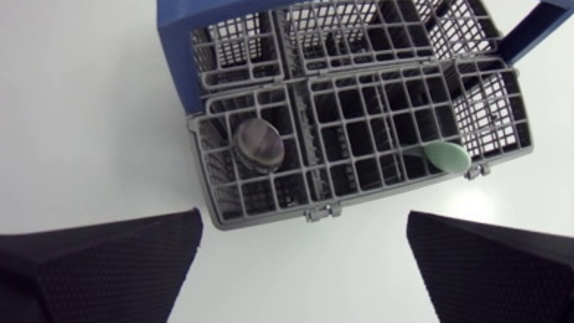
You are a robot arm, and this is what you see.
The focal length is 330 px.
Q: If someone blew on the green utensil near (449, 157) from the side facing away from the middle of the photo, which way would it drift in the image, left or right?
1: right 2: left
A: 2
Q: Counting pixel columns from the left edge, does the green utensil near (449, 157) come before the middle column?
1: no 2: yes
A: 1
